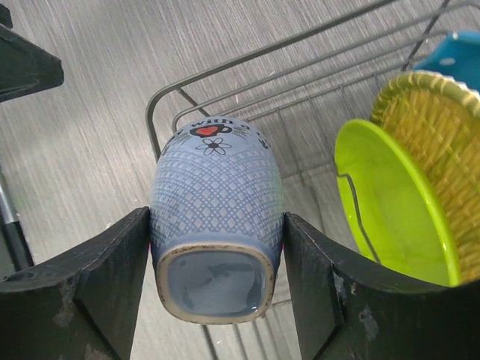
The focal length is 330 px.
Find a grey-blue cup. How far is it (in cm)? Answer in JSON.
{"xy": [217, 199], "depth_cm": 11.8}
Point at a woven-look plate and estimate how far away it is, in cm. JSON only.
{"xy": [469, 149], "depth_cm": 16.8}
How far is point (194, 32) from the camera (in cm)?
34.3
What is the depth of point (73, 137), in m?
0.371
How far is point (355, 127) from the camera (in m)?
0.218
